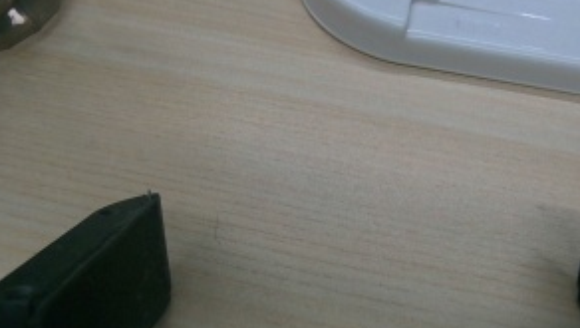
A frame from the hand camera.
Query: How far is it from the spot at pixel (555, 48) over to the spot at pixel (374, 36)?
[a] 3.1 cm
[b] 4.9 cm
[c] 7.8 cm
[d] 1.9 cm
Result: b
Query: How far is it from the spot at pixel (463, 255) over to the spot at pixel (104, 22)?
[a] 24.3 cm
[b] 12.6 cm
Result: b
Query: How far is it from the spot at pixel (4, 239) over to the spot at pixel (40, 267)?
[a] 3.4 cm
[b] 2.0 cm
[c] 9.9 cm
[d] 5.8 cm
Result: d
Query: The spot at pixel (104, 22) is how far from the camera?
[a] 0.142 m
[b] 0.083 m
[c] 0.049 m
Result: a
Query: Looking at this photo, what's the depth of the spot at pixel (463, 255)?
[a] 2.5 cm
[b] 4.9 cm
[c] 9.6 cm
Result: c
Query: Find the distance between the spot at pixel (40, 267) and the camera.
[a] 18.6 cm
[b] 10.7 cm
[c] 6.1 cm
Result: c
